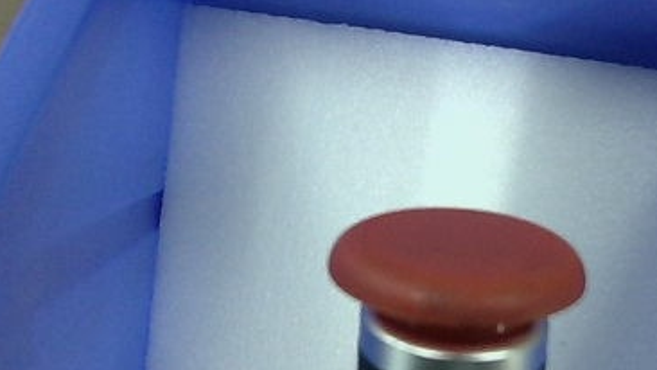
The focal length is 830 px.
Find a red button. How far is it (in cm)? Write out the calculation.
Location: (453, 273)
Edges: (332, 276), (584, 276)
Size in pixels = 584 - 332 = 252 px
True size ≈ 4.2 cm
Depth = focal length × true size / size in pixels = 830 × 4.2 / 252 = 13.8 cm
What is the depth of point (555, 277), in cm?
13.5
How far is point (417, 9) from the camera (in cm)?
22.2
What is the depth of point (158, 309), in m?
0.241
